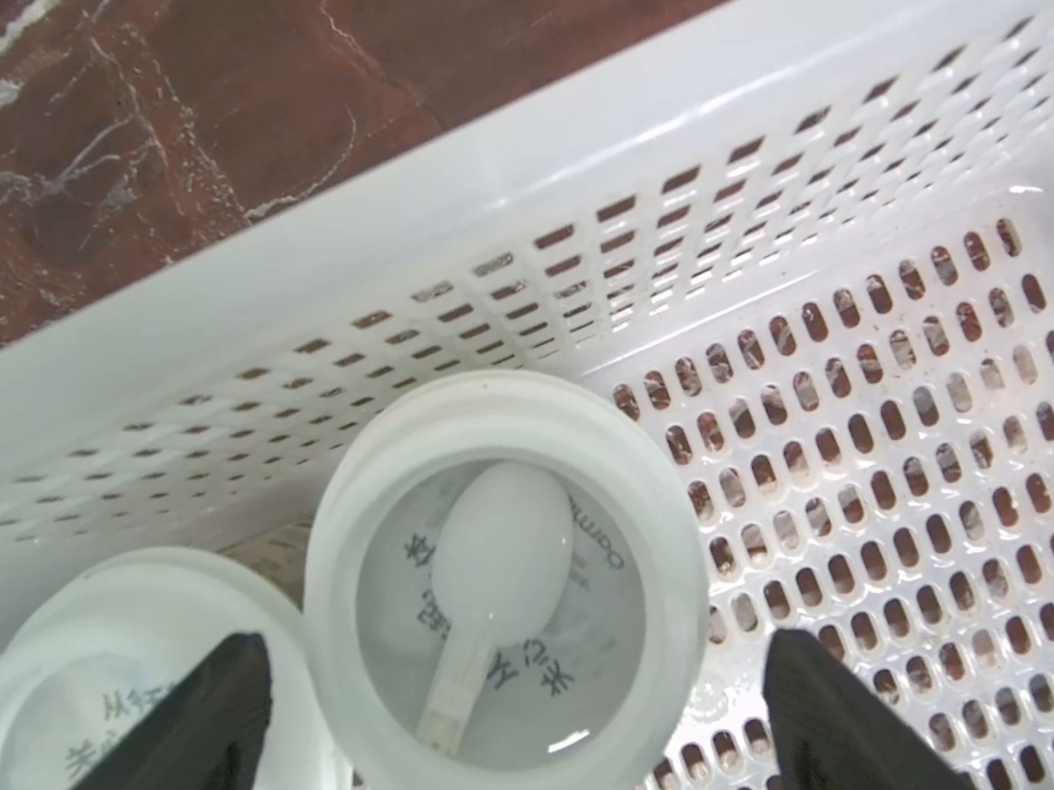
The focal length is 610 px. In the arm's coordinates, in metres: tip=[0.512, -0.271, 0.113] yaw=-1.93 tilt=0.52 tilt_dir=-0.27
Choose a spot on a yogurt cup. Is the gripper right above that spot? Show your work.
Yogurt cup: at (387, 619)
Spot straight below the gripper: (518, 630)
Error right in the image ≈ -0.023 m
Error up in the image ≈ 0.001 m
Image right, in the arm's axes = (cos(yaw), sin(yaw)) = (cos(-1.93), sin(-1.93)) = (-0.352, -0.936)
Image up, in the arm's axes = (-sin(yaw), cos(yaw)) = (0.936, -0.352)
Move = error right * image right + error up * image up = -0.023 * (-0.352, -0.936) + 0.001 * (0.936, -0.352) = (0.009, 0.021) m
Goal = tip + move = (0.512, -0.271) + (0.009, 0.021) = (0.521, -0.250) m
Length of the move = sqrt(0.009^2 + 0.021^2) = 0.023 m
Lined up (within 0.02 m)? 0.023 >= 0.02, so no
